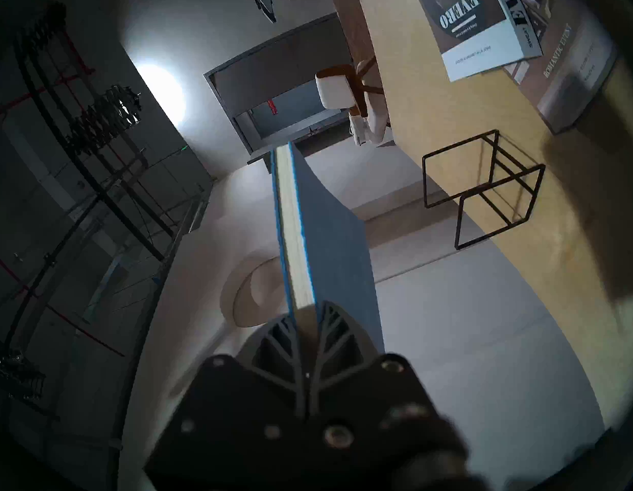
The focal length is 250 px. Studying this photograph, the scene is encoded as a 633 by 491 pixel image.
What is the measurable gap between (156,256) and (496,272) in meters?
2.746

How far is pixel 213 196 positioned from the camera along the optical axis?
159.26 inches

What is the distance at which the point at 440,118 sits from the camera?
20.97 inches

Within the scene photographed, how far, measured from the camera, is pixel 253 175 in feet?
12.964

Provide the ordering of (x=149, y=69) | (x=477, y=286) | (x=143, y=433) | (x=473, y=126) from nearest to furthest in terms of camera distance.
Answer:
(x=473, y=126) < (x=477, y=286) < (x=143, y=433) < (x=149, y=69)

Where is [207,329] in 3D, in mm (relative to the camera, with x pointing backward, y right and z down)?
(-1786, -812, 630)

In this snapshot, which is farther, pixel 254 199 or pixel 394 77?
pixel 254 199

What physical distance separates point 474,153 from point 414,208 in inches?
67.05

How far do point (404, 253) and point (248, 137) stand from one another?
16.114 feet

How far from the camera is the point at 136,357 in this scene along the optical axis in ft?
6.119

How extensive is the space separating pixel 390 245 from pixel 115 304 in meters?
4.109

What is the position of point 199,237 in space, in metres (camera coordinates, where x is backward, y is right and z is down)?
(-2.852, -1.382, -0.098)

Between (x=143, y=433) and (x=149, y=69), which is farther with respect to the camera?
(x=149, y=69)

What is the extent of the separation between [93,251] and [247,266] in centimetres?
328.5

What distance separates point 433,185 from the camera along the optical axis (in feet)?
6.690

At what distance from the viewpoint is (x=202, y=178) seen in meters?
4.549

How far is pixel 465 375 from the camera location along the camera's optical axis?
1.150 metres

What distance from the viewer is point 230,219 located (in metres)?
2.827

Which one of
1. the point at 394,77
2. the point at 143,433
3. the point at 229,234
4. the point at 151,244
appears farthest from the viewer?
the point at 229,234

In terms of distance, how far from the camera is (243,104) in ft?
11.935

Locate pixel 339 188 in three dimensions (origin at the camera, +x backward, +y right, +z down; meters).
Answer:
(-2.370, 0.228, -0.548)

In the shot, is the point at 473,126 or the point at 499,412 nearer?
the point at 473,126

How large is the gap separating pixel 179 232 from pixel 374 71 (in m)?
3.026
